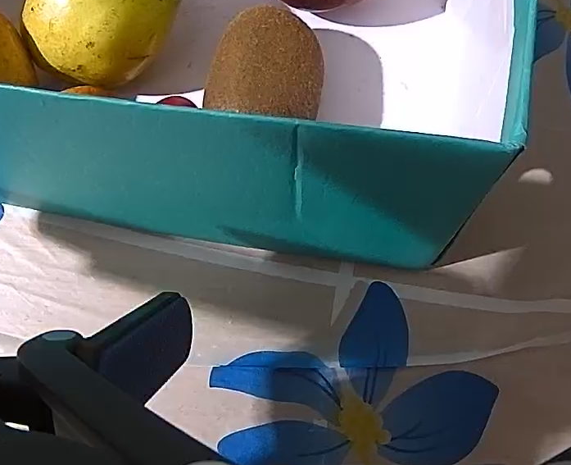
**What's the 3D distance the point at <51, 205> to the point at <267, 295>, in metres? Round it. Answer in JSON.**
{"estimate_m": 0.09}

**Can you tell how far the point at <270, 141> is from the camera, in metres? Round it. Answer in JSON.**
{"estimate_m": 0.15}

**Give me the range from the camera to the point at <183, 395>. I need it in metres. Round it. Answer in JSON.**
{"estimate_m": 0.23}

